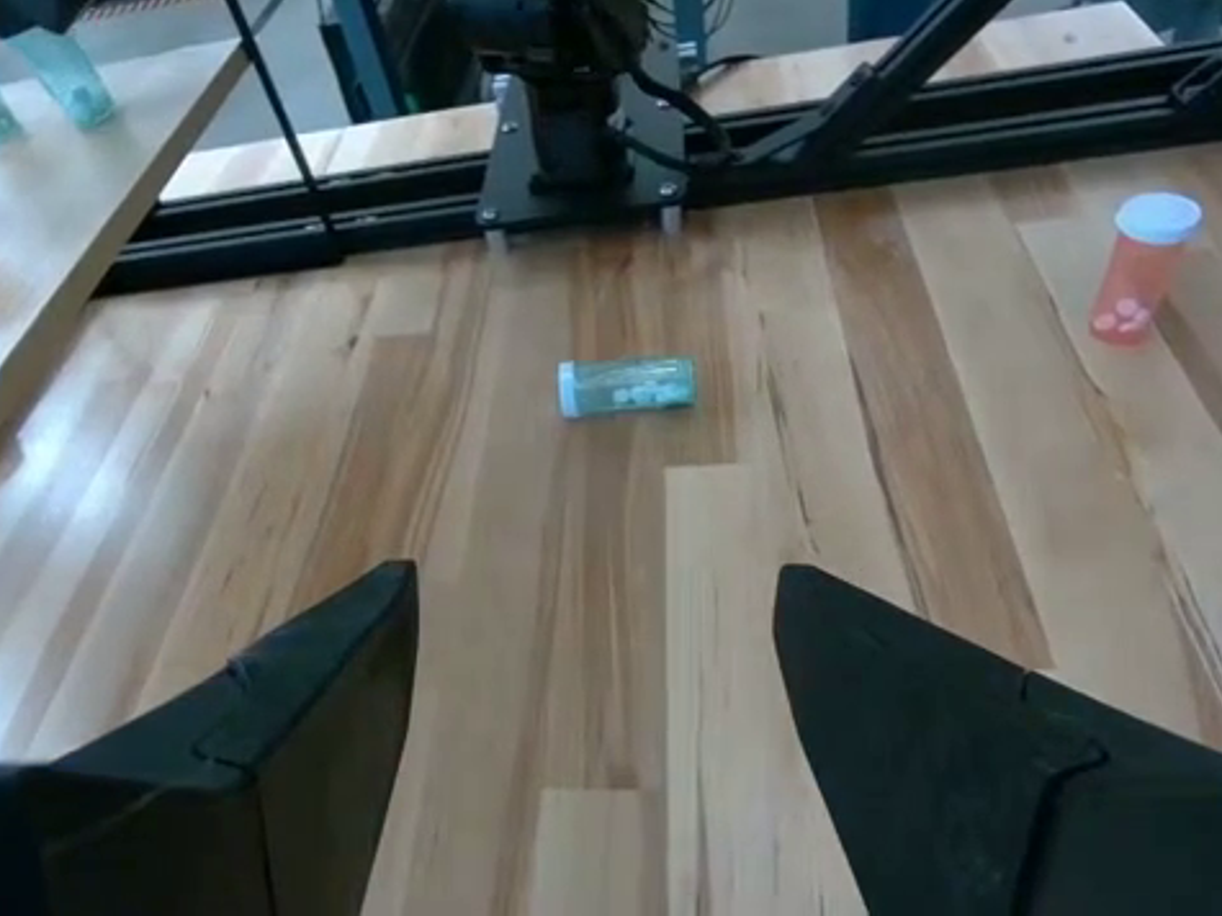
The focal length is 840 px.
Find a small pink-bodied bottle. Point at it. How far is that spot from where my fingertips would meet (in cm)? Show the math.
Where the fingertips would meet: at (615, 606), depth: about 11.0 cm
Small pink-bodied bottle: at (1158, 219), depth: about 33.1 cm
Ahead = object depth - fingertip depth = 33.1 - 11.0 = 22.1 cm
Right of the fingertips: about 23.9 cm
Down from the fingertips: about -11.6 cm
Straight-line distance = sqrt(ahead^2 + right^2 + down^2) = sqrt(22.1^2 + 23.9^2 + (-11.6)^2) = 34.6 cm
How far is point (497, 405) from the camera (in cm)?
42.9
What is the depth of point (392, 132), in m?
0.64
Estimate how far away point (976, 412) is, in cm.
36.1
